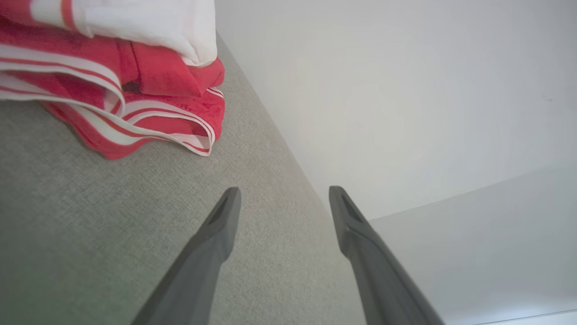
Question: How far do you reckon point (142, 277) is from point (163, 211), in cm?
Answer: Approximately 4.3 centimetres.

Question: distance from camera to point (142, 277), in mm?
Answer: Approximately 131 millimetres.

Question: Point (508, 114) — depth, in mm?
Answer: Approximately 569 millimetres.

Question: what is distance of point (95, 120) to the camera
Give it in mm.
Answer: Approximately 114 millimetres.

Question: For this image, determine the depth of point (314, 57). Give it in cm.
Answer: Approximately 55.8 centimetres.

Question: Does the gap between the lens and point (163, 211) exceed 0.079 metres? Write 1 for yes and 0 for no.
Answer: 1

